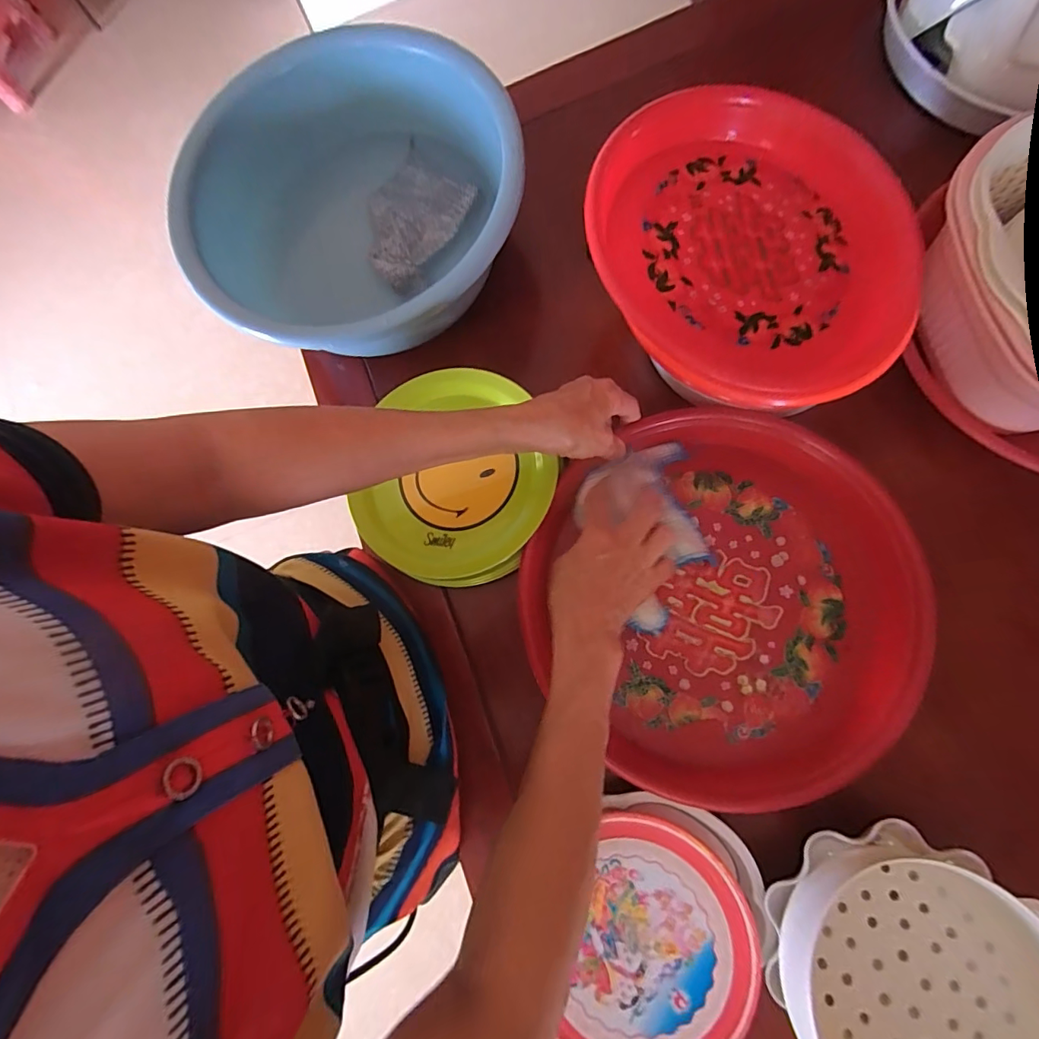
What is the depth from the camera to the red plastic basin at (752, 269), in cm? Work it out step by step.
Edges: (587, 248), (924, 248)
True span across the line of sight: about 25.7 cm
Span in the image = 924 - 587 = 337 px
Focal length: about 480 px
Depth = focal length * true span / span in the image = 480 * 25.7 / 337 = 36.6 cm
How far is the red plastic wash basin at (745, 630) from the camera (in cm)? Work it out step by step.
Edges: (517, 609), (935, 609)
True span across the line of sight: about 35.5 cm
Span in the image = 935 - 517 = 418 px
Depth = focal length * true span / span in the image = 480 * 35.5 / 418 = 40.8 cm
